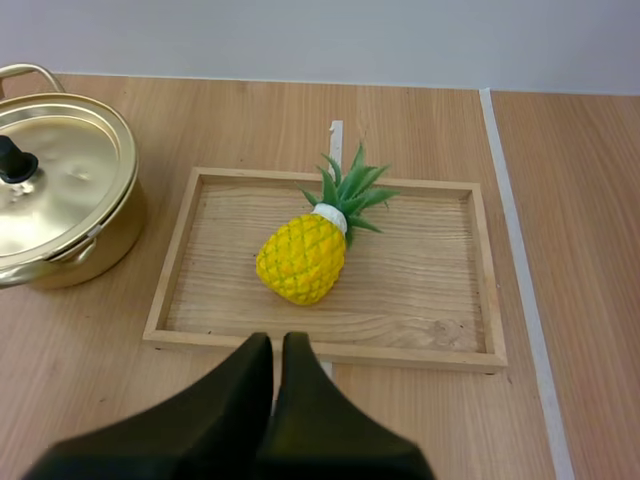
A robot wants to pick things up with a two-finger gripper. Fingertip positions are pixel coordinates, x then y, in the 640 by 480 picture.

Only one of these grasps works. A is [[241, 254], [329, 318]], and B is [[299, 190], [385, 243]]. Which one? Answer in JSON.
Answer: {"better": "B", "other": "off_balance"}

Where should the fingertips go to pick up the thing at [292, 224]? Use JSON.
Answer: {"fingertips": [[288, 195], [367, 251]]}

